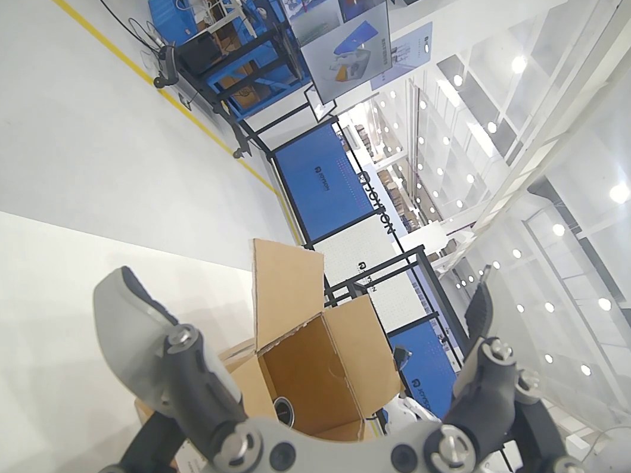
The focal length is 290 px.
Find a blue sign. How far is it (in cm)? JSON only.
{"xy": [322, 182], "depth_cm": 365.1}
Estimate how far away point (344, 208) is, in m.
3.536
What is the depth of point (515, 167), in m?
4.630
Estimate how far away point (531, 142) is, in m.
4.258
